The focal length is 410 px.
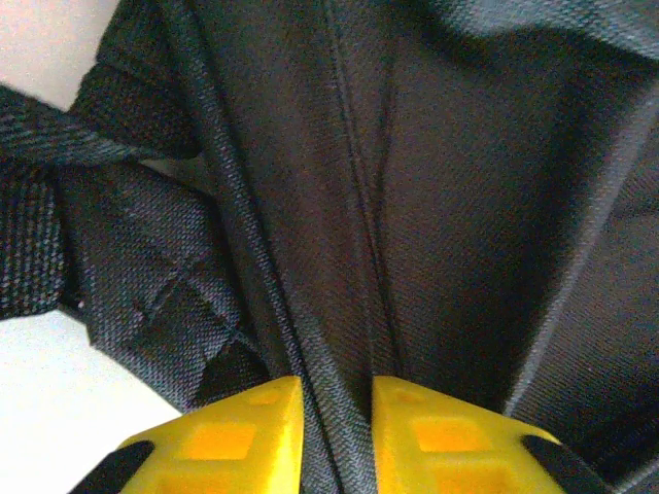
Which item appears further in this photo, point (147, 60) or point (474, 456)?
point (147, 60)

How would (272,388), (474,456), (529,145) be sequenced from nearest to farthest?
(474,456) < (272,388) < (529,145)

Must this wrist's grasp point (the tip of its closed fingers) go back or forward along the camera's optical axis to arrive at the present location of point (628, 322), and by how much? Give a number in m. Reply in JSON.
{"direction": "forward", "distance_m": 0.023}

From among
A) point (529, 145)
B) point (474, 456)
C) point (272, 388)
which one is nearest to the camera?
point (474, 456)

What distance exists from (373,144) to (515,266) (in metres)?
0.05

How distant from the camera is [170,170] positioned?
0.325 ft

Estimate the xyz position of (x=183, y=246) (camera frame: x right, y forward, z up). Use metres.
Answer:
(-0.033, 0.090, 0.000)

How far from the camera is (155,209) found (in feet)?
0.29

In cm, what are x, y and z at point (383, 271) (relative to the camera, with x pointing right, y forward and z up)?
(1.3, 9.7, -0.6)

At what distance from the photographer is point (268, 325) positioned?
89 mm

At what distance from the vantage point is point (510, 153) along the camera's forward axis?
106mm

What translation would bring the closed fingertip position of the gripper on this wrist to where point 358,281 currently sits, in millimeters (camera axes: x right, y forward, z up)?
(5, 0, 26)

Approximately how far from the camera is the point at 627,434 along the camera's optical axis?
113 millimetres

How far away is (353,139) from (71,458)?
0.10 metres

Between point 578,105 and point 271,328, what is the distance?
9.5cm

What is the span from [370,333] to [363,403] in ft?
0.05

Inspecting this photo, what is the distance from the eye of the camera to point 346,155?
93 millimetres

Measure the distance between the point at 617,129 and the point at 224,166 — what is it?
96 mm

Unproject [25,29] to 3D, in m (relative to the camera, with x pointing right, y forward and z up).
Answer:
(-0.065, 0.086, 0.046)

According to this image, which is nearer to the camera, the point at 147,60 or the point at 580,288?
the point at 147,60

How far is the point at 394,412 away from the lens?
7.3 centimetres

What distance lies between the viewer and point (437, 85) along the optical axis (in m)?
0.10

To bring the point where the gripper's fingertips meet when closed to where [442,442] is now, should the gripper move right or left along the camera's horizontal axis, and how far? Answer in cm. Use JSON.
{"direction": "right", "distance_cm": 1.8}

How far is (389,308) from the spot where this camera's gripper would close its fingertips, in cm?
2.3

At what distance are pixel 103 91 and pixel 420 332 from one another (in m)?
0.09

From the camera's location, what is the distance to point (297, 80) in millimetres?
89

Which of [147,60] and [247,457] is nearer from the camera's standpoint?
[247,457]
